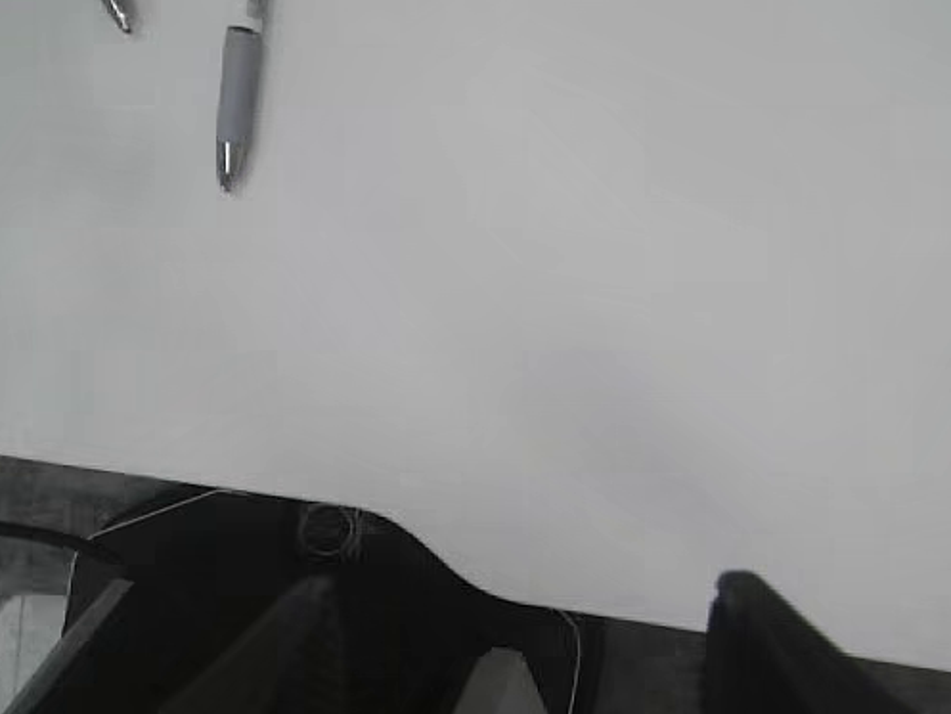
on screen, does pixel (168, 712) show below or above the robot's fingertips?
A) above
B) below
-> B) below
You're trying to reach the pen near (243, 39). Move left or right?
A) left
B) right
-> A) left
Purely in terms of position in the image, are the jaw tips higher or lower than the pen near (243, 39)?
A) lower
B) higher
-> A) lower
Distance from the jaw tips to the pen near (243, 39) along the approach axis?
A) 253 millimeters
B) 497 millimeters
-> A) 253 millimeters
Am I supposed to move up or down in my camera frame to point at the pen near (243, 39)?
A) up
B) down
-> A) up
